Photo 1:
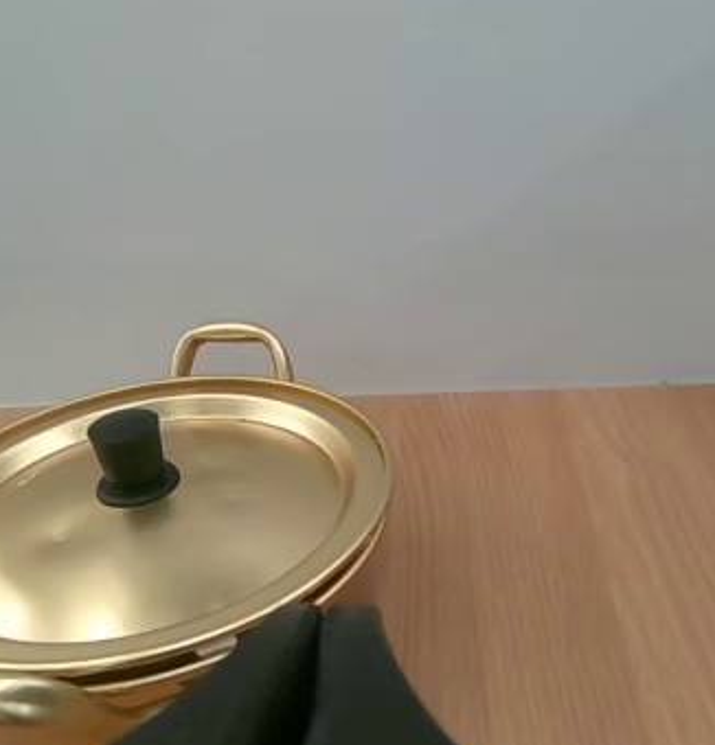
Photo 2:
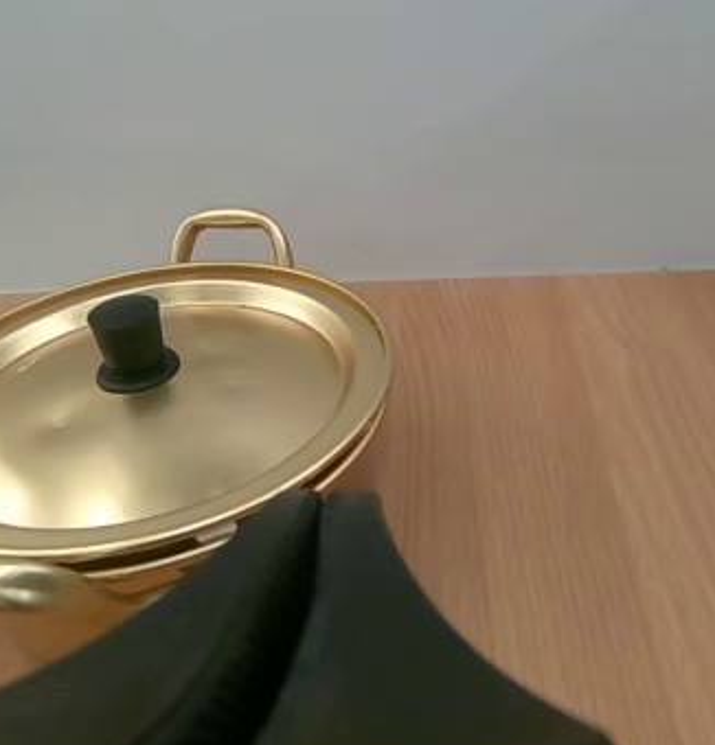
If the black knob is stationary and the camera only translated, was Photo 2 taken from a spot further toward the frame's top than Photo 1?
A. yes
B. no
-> B. no
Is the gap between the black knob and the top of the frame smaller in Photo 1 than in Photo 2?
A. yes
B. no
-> B. no
